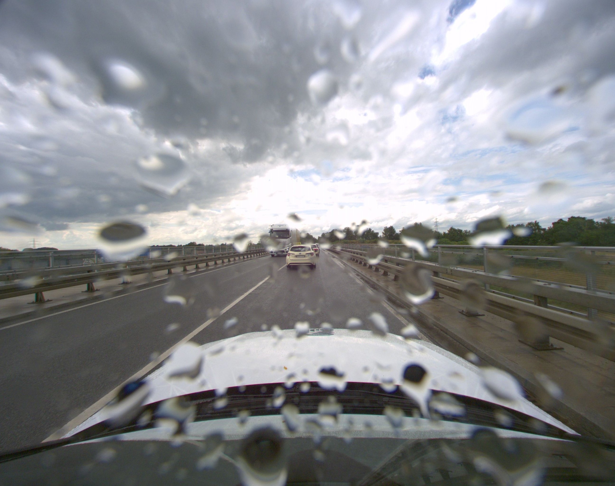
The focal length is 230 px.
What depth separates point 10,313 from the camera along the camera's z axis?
5056 millimetres

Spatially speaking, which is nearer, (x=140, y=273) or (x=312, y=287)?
(x=312, y=287)

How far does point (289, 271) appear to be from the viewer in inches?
499

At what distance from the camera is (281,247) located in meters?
28.5

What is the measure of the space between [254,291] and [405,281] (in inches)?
199

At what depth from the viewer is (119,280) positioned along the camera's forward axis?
954 cm

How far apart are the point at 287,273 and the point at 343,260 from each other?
6470 millimetres

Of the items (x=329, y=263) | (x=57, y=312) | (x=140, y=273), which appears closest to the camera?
(x=57, y=312)

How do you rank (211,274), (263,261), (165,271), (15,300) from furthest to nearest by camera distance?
(263,261) > (165,271) > (211,274) > (15,300)

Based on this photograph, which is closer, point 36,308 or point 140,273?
point 36,308

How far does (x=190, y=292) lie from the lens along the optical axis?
24.2 ft

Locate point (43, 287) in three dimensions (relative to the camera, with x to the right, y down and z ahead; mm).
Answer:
(-6792, 1154, 5829)

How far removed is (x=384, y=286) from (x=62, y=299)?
912 cm

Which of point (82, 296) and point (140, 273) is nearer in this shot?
point (82, 296)

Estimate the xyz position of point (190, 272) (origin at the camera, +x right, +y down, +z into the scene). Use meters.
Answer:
(-6.43, 1.59, 12.19)

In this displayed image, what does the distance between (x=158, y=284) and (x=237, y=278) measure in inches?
118

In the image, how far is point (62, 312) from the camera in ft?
17.5

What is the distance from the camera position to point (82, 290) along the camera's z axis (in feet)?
24.6

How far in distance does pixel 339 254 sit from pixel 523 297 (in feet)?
89.6

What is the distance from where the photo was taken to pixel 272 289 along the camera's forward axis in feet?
24.3

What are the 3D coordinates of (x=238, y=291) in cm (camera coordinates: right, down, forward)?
(-228, 153, 717)

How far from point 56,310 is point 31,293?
74 centimetres

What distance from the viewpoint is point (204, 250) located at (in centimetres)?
2187
